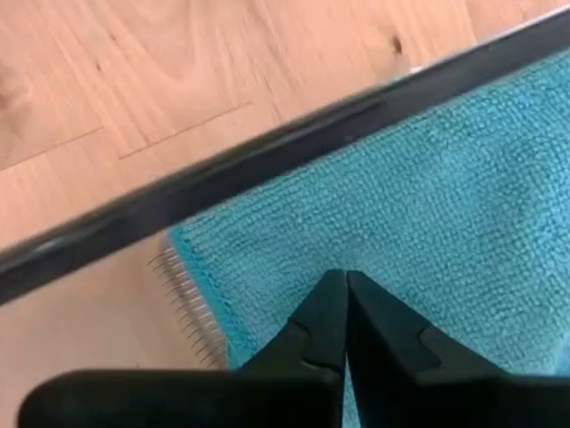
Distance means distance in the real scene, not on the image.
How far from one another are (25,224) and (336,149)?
9.9 centimetres

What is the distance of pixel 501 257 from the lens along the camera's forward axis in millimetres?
144

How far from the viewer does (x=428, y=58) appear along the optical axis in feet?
0.49

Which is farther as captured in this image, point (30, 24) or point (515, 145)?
point (515, 145)

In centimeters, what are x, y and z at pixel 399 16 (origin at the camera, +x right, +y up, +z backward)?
(4.2, 7.2, -14.6)

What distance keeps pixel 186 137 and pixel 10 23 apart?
5.6 centimetres

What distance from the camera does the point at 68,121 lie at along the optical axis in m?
0.12

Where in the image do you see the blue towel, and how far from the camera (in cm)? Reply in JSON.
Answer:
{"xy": [508, 200], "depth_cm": 14.3}

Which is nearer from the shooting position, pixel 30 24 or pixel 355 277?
pixel 355 277

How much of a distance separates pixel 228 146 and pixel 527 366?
0.463ft

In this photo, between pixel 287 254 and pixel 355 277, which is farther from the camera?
pixel 287 254

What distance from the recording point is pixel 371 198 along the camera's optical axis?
13.7cm

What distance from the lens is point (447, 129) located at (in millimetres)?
140

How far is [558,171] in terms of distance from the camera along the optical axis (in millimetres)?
144

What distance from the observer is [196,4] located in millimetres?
129

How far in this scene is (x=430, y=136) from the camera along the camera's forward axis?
0.456 feet

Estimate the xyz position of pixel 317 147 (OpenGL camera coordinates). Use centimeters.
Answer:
(1.1, 2.2, -13.8)

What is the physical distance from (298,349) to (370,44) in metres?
0.12
